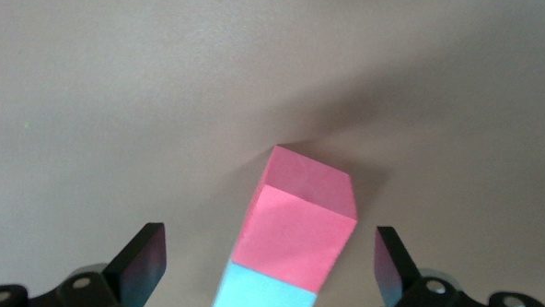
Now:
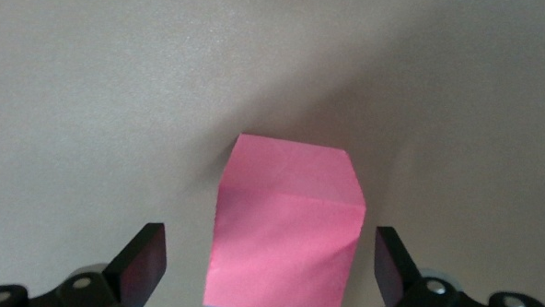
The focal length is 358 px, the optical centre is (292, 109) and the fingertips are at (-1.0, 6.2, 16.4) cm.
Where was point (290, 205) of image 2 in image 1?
[306, 208]
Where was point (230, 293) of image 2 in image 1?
[252, 257]
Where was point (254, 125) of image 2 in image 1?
[287, 137]
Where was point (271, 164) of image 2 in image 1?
[296, 175]
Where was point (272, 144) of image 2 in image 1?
[298, 159]
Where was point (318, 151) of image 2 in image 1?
[330, 171]
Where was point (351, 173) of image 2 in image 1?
[350, 193]
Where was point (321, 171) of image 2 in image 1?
[330, 188]
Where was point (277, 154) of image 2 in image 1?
[301, 168]
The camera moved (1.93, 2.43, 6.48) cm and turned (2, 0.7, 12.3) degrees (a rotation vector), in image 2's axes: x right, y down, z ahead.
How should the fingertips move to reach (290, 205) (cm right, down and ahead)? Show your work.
Same point in image 1: (306, 208)
Lens distortion: small
With the camera's turn undone = (306, 208) rotated by (-2, -0.7, -12.3) degrees = (324, 217)
Disparity in x = 324 − 290 = 34 px
Pixels from centre = 324 − 292 = 32 px
Depth = (focal length × move right − pixels from centre × move ahead) / disparity = (358 × 1.93 − 32 × 6.48) / 34 = (690.94 − 207.36) / 34 = 483.58 / 34 = 14.2 cm
Right of the camera = (x − centre x) × depth / focal length = (290 − 292) × 14.2 / 358 = -0.1 cm
Down from the camera = (y − centre y) × depth / focal length = (205 − 109) × 14.2 / 358 = 3.8 cm
From the fingertips = (right, down, depth) − fingertips = (-0.1, 3.8, 14.2) − (-1.0, 6.2, 16.4) = (0.9, -2.4, -2.2) cm
Would the fingertips close on that exact spot? no
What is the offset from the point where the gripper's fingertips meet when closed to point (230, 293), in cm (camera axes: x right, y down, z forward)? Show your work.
Same point in image 1: (252, 257)
Lens distortion: small
With the camera's turn undone = (252, 257) rotated by (-2, -0.7, -12.3) degrees = (281, 278)
Disparity in x = 281 − 230 = 51 px
Pixels from centre = 281 − 292 = -11 px
Depth = (focal length × move right − pixels from centre × move ahead) / disparity = (358 × 1.93 − (-11) × 6.48) / 51 = (690.94 − (-71.28)) / 51 = 762.22 / 51 = 14.9 cm
Right of the camera = (x − centre x) × depth / focal length = (230 − 292) × 14.9 / 358 = -2.6 cm
Down from the camera = (y − centre y) × depth / focal length = (293 − 109) × 14.9 / 358 = 7.7 cm
From the fingertips = (right, down, depth) − fingertips = (-2.6, 7.7, 14.9) − (-1.0, 6.2, 16.4) = (-1.6, 1.5, -1.5) cm
Would the fingertips close on that exact spot? maybe
